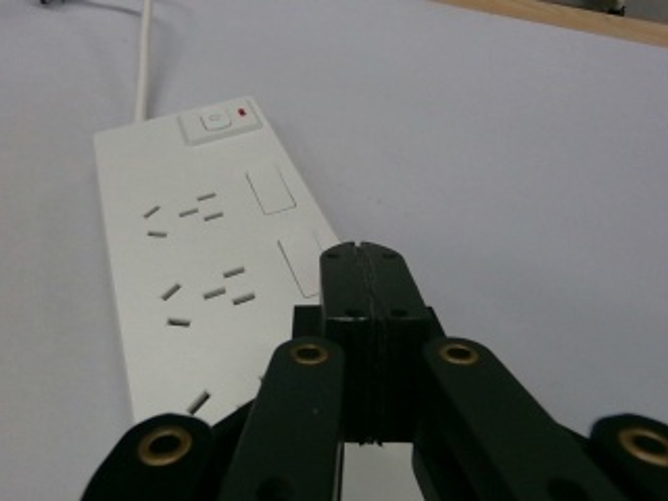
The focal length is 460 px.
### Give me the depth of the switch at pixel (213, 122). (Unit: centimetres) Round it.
22 centimetres

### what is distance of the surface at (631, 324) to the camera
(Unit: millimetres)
180 millimetres

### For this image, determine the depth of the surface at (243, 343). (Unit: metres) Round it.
0.15 metres

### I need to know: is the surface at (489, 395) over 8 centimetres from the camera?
no

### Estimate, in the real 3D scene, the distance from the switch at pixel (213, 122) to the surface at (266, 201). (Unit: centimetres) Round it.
6 centimetres

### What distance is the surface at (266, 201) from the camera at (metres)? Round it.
0.19 metres

